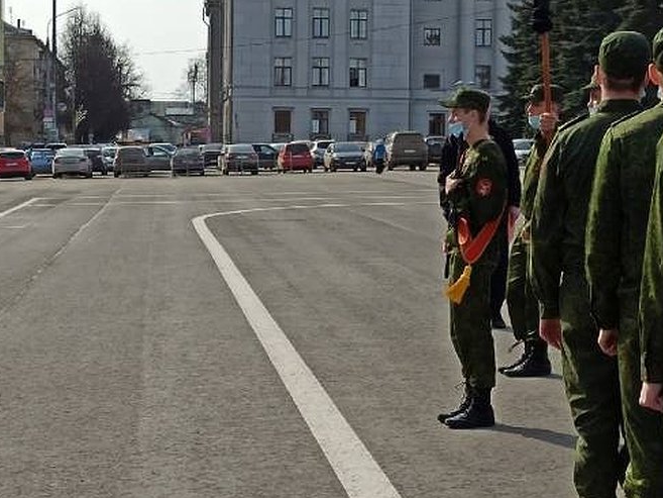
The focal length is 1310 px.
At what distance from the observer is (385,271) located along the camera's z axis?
16.0m

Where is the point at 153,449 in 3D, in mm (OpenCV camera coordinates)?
(-907, 1021, 6715)

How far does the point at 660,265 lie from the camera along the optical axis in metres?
3.59

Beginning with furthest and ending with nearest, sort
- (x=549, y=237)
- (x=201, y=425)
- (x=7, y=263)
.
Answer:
1. (x=7, y=263)
2. (x=201, y=425)
3. (x=549, y=237)

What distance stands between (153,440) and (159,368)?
227 centimetres

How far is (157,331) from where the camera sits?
10.9 m

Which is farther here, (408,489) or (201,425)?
(201,425)

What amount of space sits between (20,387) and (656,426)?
537 centimetres

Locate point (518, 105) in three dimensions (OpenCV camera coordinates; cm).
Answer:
(1095, -840, 7645)

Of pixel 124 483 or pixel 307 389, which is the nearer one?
pixel 124 483

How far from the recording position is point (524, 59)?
7308cm

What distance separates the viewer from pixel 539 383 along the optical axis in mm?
8556

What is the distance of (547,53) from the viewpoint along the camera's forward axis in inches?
280

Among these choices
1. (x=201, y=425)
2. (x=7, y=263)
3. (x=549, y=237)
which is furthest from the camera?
(x=7, y=263)

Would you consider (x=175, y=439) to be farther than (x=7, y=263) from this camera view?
No

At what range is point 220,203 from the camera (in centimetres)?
3313

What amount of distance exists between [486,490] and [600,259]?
1896 millimetres

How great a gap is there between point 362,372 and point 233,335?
201cm

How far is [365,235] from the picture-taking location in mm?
21930

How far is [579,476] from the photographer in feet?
16.1

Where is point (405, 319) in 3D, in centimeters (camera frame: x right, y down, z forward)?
(65, 63, 1162)

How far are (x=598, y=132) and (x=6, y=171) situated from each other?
5496 centimetres

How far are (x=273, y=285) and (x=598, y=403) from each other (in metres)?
9.70
